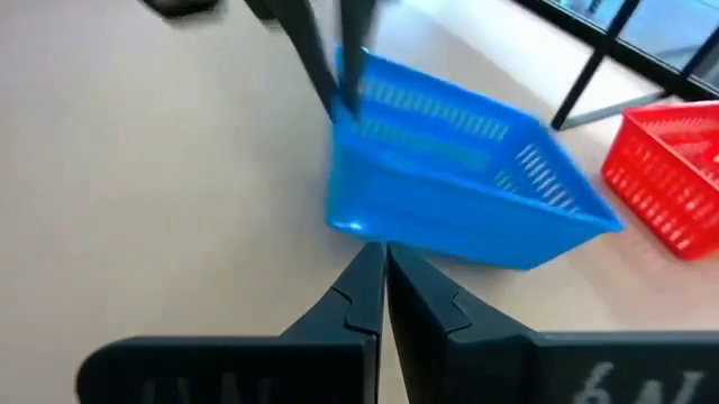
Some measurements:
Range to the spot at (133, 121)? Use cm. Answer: ~27.7 cm.
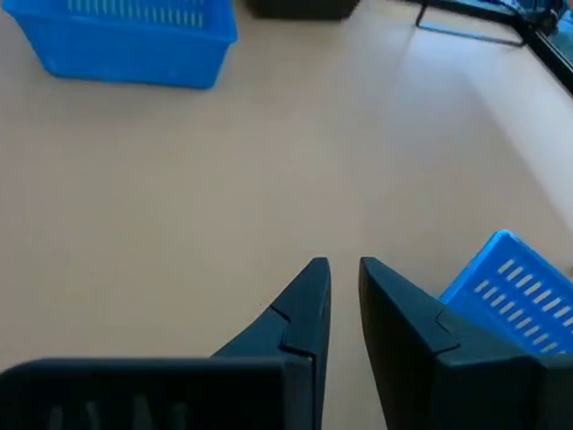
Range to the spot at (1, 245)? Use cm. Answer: ~22.5 cm.
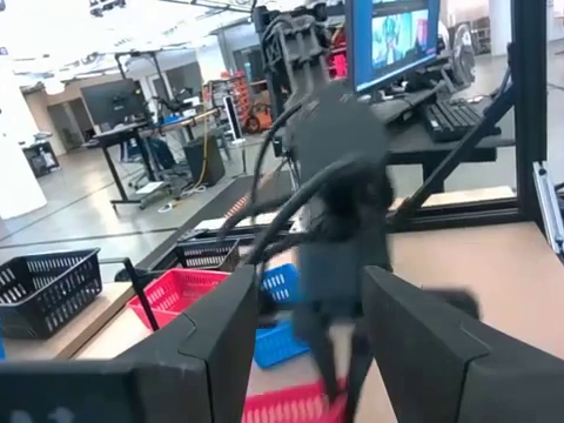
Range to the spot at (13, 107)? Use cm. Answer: ~457.7 cm.
